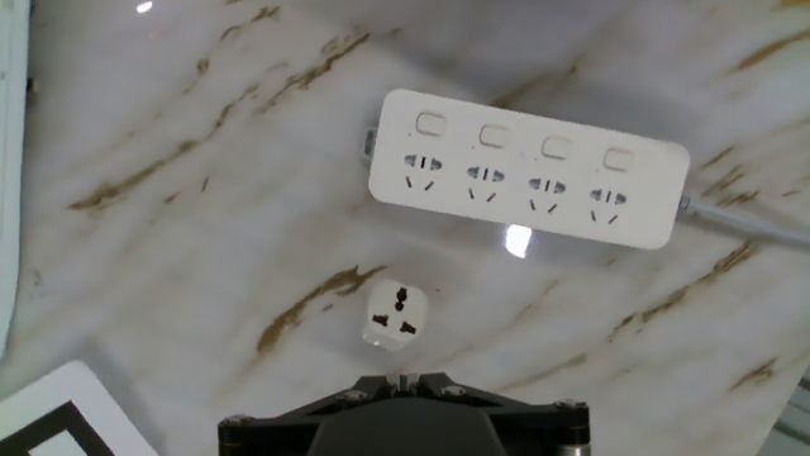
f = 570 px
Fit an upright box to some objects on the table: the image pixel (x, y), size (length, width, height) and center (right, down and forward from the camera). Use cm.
white plug adapter: [396, 312], [4.3, 4.0, 4.1], [-0.7, 5.8, 39.2] cm

